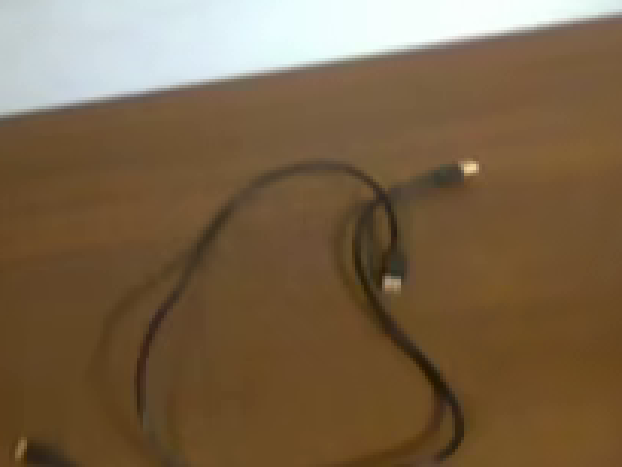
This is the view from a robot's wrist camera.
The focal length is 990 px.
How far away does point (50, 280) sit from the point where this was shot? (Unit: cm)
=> 70.9 centimetres
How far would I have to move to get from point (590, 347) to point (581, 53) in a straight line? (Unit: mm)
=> 281 millimetres
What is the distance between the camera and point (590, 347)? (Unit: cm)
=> 68.5 centimetres
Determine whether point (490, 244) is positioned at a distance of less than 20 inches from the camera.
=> nope
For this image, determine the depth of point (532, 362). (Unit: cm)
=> 67.6 centimetres
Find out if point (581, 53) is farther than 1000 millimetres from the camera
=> nope
